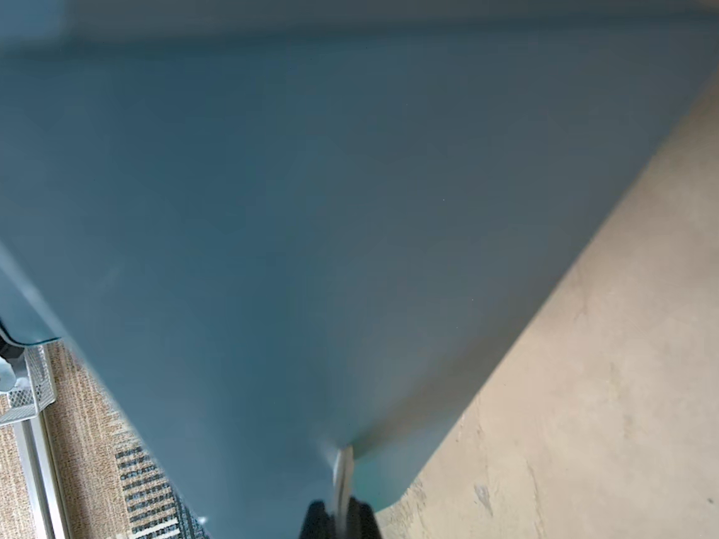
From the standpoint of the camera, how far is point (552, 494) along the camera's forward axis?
0.665ft

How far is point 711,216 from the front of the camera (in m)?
0.12

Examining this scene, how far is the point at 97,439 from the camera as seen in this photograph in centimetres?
57.1

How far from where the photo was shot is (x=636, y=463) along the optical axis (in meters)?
0.16

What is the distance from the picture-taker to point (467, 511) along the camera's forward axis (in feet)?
0.93

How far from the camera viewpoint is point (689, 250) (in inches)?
5.03

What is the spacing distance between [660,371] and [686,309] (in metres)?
0.02

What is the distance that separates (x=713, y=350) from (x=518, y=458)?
0.12 m

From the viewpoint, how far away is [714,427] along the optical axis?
0.13 m

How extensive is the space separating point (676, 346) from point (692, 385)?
0.01m

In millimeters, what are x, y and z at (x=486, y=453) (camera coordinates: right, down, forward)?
(74, 101, 250)

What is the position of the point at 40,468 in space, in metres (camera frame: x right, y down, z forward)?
(-0.420, 0.245, 0.528)

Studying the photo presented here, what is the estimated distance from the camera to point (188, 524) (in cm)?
60.7

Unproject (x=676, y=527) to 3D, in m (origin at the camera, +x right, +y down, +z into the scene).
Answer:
(0.108, 0.083, 0.147)

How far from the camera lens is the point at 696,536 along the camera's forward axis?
0.463 ft

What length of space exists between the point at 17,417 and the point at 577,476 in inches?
23.51

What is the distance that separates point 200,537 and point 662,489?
0.65 metres
